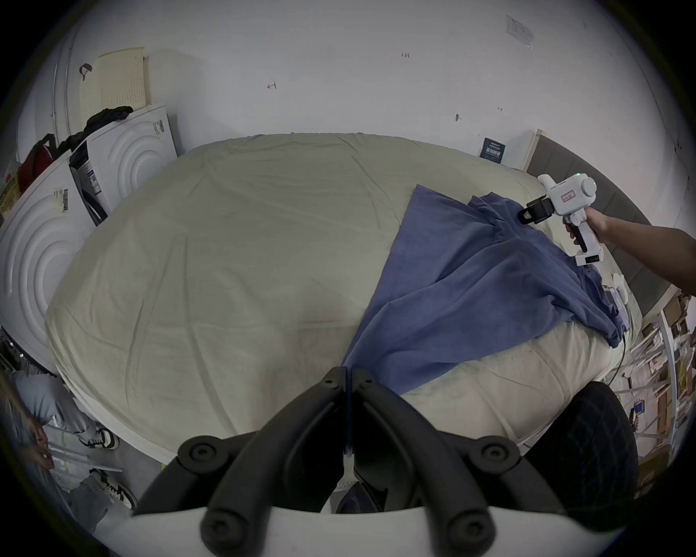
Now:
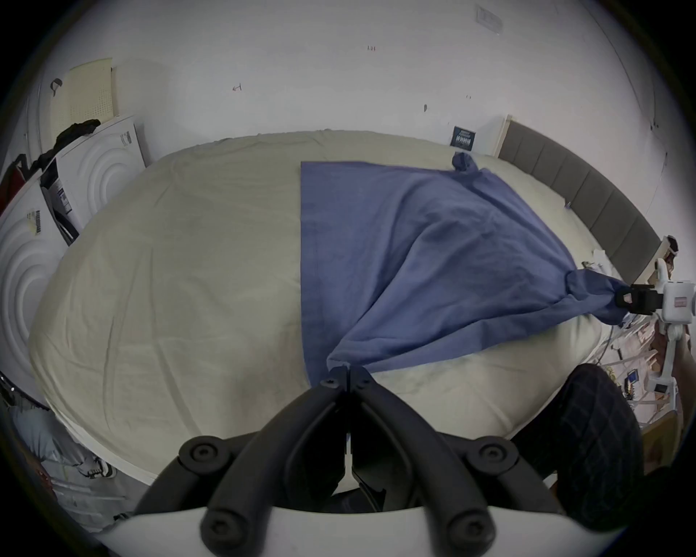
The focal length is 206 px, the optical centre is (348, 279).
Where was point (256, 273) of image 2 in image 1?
[293, 271]
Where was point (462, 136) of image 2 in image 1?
[492, 148]
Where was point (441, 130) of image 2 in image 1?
[471, 140]
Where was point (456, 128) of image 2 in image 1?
[486, 140]
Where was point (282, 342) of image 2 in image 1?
[314, 338]
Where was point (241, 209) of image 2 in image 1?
[278, 207]
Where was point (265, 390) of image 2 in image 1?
[295, 380]
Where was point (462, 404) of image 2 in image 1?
[472, 410]
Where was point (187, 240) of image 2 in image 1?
[224, 233]
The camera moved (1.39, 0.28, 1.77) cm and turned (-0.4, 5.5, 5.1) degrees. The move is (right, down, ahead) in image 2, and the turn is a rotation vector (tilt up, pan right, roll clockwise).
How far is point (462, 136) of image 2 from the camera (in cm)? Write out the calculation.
Match in image 1: (492, 148)
Lens distortion: too large to triangulate
Depth: about 97.0 cm
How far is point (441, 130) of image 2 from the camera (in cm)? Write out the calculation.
Match in image 1: (471, 140)
Lens distortion: too large to triangulate
Depth: about 94.7 cm
